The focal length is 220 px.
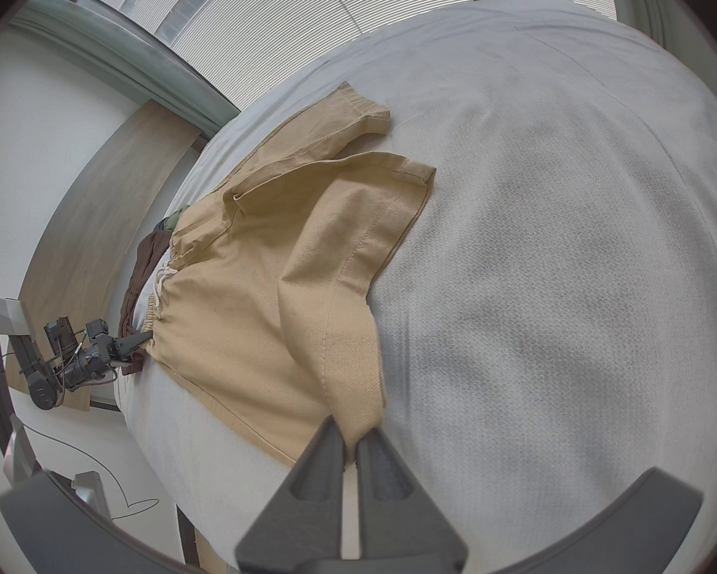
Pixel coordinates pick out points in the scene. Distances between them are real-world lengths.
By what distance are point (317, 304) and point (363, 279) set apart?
0.04m

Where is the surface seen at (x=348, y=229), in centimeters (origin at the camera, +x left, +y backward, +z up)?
(0.6, -13.4, 3.5)

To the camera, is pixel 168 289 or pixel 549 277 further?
pixel 168 289

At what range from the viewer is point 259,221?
0.22m

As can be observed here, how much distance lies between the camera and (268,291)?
0.578 ft

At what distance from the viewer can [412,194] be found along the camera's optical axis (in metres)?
0.14

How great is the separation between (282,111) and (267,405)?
58.1cm

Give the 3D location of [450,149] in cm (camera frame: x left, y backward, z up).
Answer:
(-7.0, -14.7, 10.4)

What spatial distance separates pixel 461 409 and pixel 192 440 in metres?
0.28

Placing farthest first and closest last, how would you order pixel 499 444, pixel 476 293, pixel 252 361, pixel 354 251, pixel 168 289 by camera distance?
1. pixel 168 289
2. pixel 252 361
3. pixel 354 251
4. pixel 476 293
5. pixel 499 444

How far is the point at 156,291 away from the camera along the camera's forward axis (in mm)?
291

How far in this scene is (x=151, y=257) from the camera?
439 mm

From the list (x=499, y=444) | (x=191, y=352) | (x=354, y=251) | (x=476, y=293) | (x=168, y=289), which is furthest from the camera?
(x=168, y=289)

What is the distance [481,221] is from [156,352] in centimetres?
41.7

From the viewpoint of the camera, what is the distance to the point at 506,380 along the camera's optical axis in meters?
0.08

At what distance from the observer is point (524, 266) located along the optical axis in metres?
0.10

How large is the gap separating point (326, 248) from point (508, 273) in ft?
0.33

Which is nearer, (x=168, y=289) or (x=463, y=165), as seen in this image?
(x=463, y=165)

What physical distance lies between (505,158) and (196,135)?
60.50 inches

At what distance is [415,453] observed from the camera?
91mm

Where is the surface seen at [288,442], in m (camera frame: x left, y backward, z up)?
(0.047, -0.125, -0.106)

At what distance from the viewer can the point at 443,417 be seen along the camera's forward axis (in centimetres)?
9.2

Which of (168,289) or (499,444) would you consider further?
(168,289)
